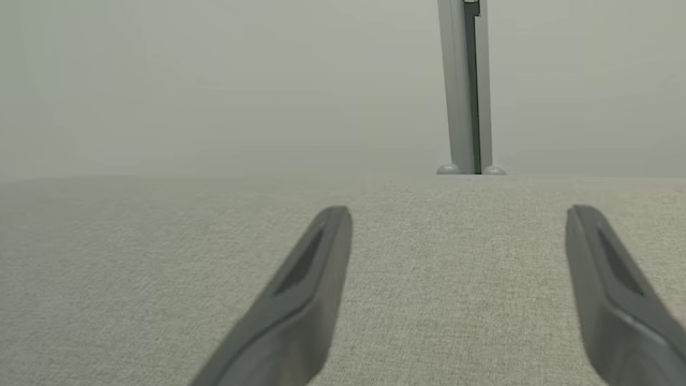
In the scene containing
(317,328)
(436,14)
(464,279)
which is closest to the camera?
(317,328)

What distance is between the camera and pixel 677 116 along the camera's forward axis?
25.32 inches

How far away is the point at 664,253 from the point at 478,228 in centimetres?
12.5

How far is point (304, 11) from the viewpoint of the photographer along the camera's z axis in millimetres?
788

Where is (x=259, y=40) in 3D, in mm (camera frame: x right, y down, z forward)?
(-123, -232, 835)

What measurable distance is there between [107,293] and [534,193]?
12.46 inches

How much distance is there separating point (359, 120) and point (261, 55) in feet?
0.590

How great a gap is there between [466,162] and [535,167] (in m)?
0.108

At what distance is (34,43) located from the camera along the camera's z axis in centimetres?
98.9

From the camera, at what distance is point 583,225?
0.092 m

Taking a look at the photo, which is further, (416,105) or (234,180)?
(416,105)

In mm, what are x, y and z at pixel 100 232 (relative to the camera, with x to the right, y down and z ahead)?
(-191, 31, 469)

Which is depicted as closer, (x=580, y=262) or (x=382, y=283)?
(x=580, y=262)

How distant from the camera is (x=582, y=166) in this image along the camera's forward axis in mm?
727

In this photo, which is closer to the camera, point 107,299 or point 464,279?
point 464,279

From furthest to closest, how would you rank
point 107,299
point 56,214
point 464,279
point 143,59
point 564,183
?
1. point 143,59
2. point 56,214
3. point 564,183
4. point 107,299
5. point 464,279

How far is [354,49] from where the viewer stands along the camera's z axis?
78.8 cm

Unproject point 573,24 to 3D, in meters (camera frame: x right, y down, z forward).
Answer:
(0.300, -0.223, 0.647)

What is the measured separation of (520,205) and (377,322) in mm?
169

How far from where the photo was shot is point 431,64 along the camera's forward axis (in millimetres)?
756

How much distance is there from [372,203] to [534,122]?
0.396 meters

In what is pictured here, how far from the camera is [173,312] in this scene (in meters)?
0.341

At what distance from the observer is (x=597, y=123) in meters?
0.691
